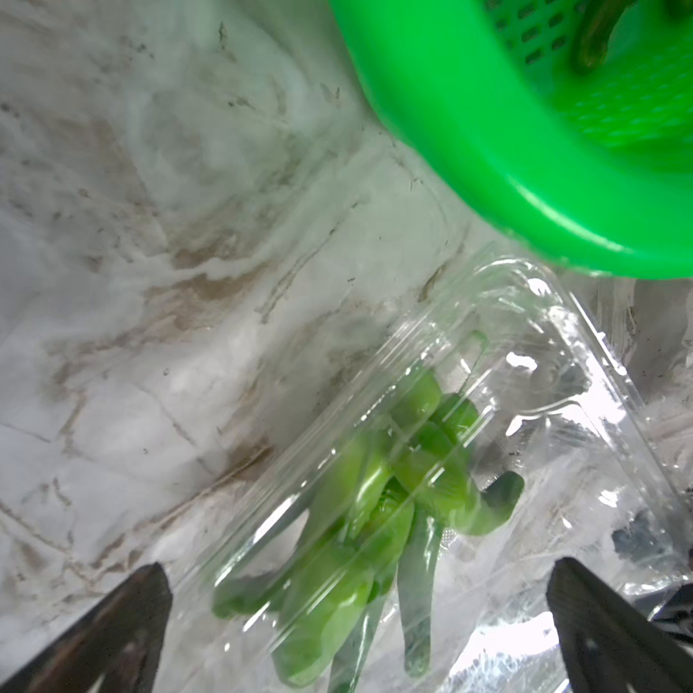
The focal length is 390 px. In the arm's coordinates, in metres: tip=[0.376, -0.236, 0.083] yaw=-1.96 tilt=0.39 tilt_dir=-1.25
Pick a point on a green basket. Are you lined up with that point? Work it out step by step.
Green basket: at (546, 145)
Spot straight below the gripper: (312, 455)
Error right in the picture ~ 0.019 m
Error up in the picture ~ 0.086 m
Picture right, in the arm's axes = (cos(yaw), sin(yaw)) = (cos(-1.96), sin(-1.96)) = (-0.379, -0.925)
Picture up, in the arm's axes = (-sin(yaw), cos(yaw)) = (0.925, -0.379)
Move = error right * picture right + error up * picture up = 0.019 * (-0.379, -0.925) + 0.086 * (0.925, -0.379) = (0.072, -0.050) m
Target = tip + move = (0.376, -0.236) + (0.072, -0.050) = (0.448, -0.286) m
Distance to move = sqrt(0.072**2 + (-0.050)**2) = 0.088 m
Lined up (within 0.02 m)? 0.088 >= 0.02, so no
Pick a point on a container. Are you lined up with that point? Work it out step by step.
Container: at (477, 449)
Spot straight below the gripper: (312, 455)
Error right in the picture ~ 0.077 m
Error up in the picture ~ -0.007 m
Picture right, in the arm's axes = (cos(yaw), sin(yaw)) = (cos(-1.96), sin(-1.96)) = (-0.379, -0.925)
Picture up, in the arm's axes = (-sin(yaw), cos(yaw)) = (0.925, -0.379)
Move = error right * picture right + error up * picture up = 0.077 * (-0.379, -0.925) + (-0.007) * (0.925, -0.379) = (-0.036, -0.069) m
Target = tip + move = (0.376, -0.236) + (-0.036, -0.069) = (0.340, -0.305) m
Distance to move = sqrt((-0.036)**2 + (-0.069)**2) = 0.078 m
Lined up (within 0.02 m)? 0.078 >= 0.02, so no
